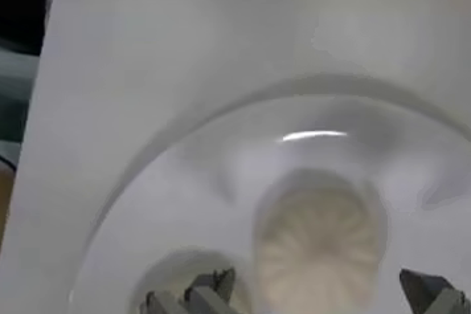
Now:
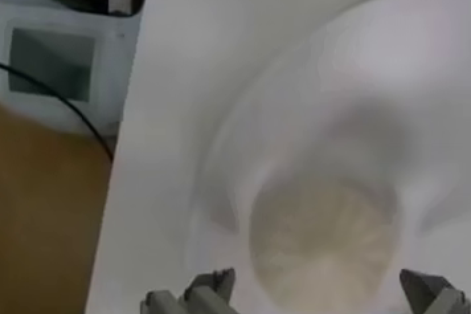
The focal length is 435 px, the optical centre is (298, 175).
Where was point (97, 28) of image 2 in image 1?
[33, 69]
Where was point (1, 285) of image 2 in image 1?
out of view
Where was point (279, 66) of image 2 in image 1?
[154, 170]
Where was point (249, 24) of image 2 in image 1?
[134, 121]
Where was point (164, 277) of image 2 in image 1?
out of view
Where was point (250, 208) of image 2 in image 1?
[131, 301]
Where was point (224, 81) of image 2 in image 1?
[109, 176]
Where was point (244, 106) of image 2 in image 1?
[120, 208]
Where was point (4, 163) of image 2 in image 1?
out of view
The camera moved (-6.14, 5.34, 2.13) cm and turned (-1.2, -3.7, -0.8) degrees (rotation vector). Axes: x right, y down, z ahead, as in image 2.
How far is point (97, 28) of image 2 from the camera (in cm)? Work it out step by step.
Same point in image 1: (33, 69)
Lens distortion: small
With the camera's turn undone = (33, 69) rotated by (1.2, 3.7, 0.8) degrees = (70, 60)
Shift in y = 60 - 28 = 32 px
Pixels from centre = 60 - 175 = -115 px
Depth = (focal length · move down - pixels from centre · move ahead) / shift = (435 · 5.34 - (-115) · 2.13) / 32 = (2322.9 - (-244.95)) / 32 = 2567.85 / 32 = 80.2 cm
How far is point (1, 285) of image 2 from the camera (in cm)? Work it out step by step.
Same point in image 1: out of view, so can't triangulate
Depth by eye ≈ 105.6 cm
